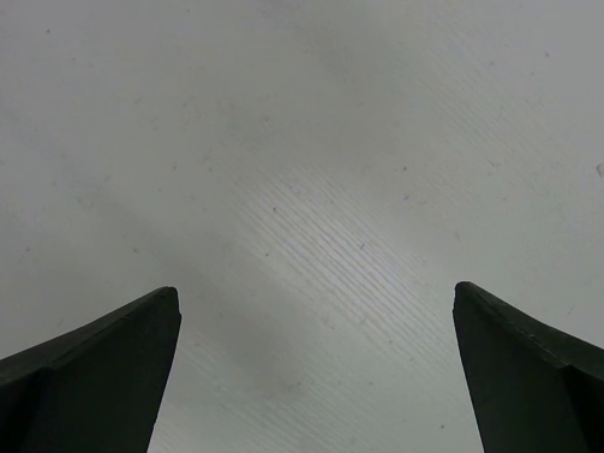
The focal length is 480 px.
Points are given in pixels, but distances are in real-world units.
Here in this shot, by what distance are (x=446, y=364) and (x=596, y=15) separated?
0.935 ft

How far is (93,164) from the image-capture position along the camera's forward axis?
0.279 metres

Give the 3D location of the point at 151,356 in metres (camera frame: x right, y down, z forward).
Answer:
(-0.040, 0.035, 0.128)

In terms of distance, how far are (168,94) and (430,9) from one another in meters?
0.185

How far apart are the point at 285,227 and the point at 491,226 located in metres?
0.141

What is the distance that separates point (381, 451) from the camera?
29.1 centimetres

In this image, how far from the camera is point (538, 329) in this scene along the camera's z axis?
0.099 meters

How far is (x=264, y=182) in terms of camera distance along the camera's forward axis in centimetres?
29.4

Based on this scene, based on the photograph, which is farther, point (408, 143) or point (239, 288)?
point (408, 143)

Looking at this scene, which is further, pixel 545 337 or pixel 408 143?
pixel 408 143

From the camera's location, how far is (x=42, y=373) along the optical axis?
0.085m

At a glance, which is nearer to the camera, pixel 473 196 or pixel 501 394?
pixel 501 394

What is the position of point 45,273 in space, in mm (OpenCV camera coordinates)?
(-142, 26, 270)

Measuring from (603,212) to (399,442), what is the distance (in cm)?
22.0

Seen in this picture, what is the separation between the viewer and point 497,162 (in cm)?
32.1

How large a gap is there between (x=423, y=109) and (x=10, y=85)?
24.8 cm

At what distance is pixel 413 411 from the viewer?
0.297m

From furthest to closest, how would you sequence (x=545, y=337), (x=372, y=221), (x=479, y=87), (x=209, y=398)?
(x=479, y=87)
(x=372, y=221)
(x=209, y=398)
(x=545, y=337)

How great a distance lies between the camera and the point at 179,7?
295 millimetres

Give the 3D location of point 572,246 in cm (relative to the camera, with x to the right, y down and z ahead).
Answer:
(19.3, 1.5, 32.5)

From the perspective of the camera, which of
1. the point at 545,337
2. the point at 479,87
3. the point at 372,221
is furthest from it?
the point at 479,87

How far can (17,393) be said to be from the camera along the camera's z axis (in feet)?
0.251

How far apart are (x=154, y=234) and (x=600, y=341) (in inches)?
12.29
